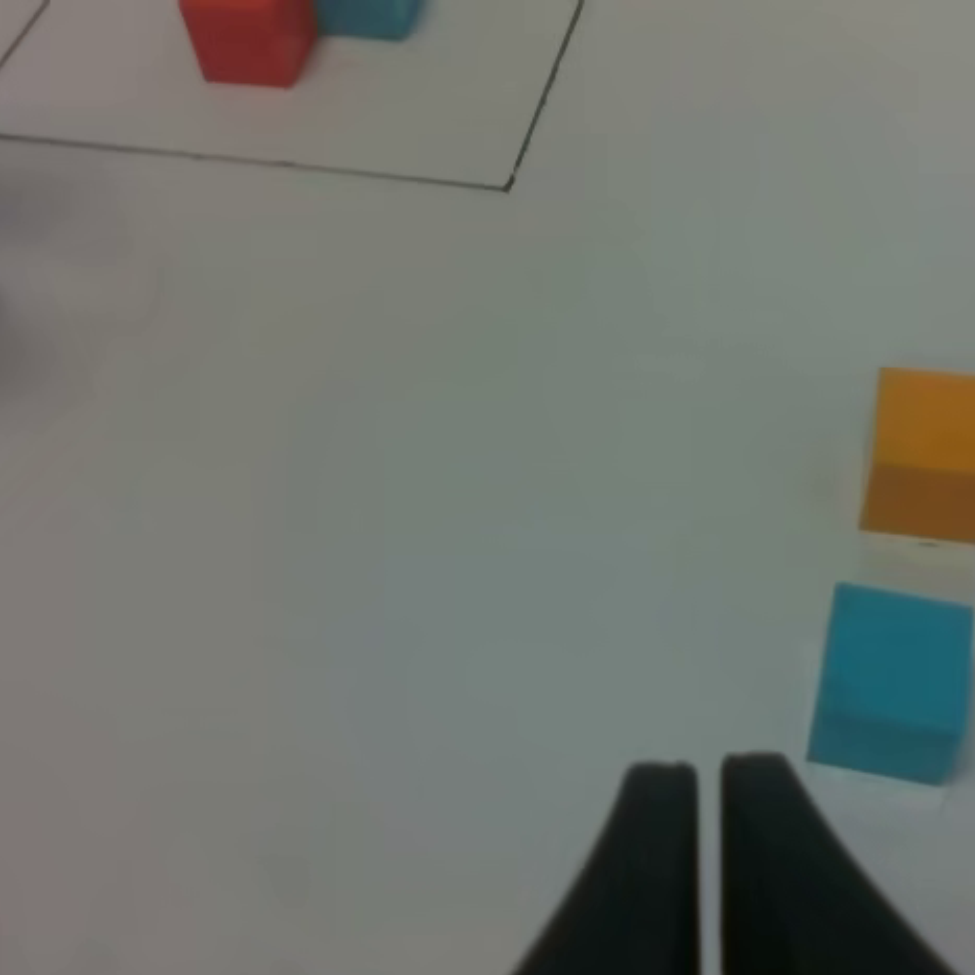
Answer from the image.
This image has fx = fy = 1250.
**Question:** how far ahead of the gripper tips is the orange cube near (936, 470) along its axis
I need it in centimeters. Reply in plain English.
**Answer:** Close to 26.8 cm.

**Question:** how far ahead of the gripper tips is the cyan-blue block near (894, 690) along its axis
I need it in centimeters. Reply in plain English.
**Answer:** Close to 20.5 cm.

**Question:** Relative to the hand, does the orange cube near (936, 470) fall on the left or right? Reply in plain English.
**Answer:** Right for the orange cube near (936, 470).

